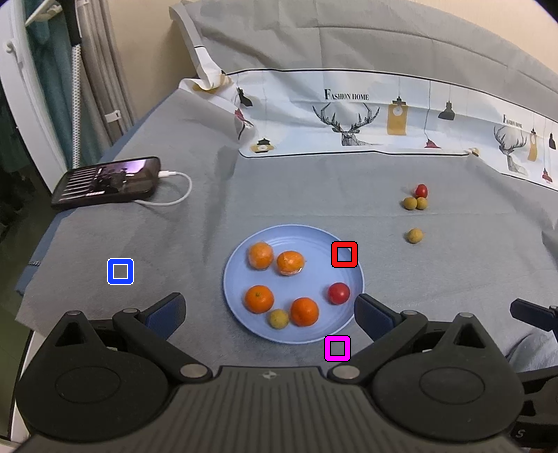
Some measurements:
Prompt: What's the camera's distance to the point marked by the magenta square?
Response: 30.9 centimeters

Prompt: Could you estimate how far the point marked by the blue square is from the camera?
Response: 23.3 centimeters

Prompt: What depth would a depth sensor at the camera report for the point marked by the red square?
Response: 39.0 centimeters

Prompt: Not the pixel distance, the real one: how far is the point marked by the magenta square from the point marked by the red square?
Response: 14.5 centimeters

